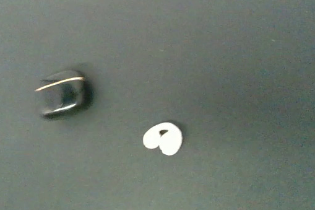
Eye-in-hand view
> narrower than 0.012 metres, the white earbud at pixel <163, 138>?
No
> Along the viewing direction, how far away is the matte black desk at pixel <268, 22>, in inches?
8.2
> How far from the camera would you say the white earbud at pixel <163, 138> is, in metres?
0.209
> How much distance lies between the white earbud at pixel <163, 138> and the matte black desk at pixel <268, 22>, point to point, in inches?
4.8
